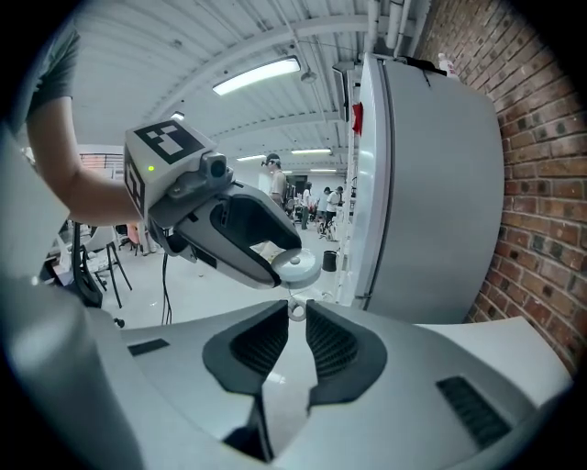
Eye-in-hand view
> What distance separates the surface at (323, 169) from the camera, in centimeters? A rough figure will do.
442 centimeters
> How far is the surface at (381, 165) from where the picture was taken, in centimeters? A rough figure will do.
32 centimeters
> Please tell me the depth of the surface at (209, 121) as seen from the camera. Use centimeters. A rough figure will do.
252 centimeters
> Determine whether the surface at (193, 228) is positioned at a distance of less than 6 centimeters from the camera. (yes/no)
no
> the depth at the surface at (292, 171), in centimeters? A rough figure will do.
477 centimeters
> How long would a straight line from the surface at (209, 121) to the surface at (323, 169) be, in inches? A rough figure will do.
144 inches
